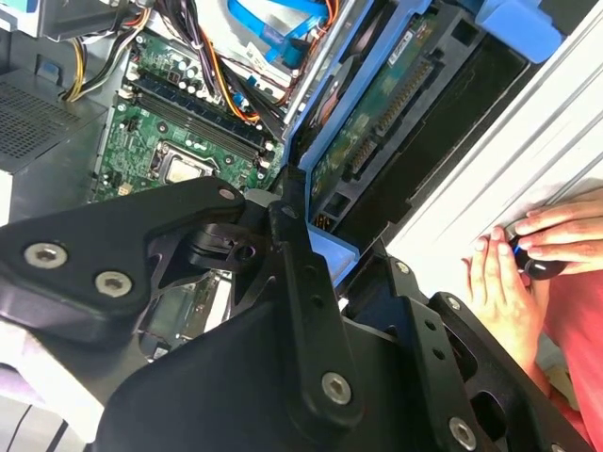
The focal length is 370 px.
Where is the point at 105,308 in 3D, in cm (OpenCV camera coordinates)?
(-3.3, 1.5, 6.4)

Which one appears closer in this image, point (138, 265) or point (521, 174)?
point (138, 265)

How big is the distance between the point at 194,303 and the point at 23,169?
240 mm

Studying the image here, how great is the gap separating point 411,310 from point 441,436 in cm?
3.7

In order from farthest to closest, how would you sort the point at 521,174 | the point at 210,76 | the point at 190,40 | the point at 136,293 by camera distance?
1. the point at 521,174
2. the point at 210,76
3. the point at 190,40
4. the point at 136,293

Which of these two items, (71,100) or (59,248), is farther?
(71,100)

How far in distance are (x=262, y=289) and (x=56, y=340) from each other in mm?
48

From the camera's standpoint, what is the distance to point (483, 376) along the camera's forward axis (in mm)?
100

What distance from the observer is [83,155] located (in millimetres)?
386

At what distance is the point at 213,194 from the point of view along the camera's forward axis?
0.109m

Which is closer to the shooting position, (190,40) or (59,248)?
(59,248)

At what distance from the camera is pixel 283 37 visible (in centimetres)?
29.9

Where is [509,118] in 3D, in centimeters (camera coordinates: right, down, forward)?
(22.1, -11.1, 39.1)

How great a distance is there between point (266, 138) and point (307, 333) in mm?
328

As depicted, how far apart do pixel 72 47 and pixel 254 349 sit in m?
0.411

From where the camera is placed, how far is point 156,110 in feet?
1.243

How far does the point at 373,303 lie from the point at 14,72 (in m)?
0.428

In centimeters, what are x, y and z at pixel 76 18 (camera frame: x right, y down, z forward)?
(-14.6, -13.4, 24.1)

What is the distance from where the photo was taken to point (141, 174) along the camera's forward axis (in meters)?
0.429

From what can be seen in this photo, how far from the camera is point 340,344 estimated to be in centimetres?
7.6

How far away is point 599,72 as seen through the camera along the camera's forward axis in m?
0.361

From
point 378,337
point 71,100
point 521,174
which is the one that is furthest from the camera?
point 521,174

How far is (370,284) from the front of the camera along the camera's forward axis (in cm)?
13.1
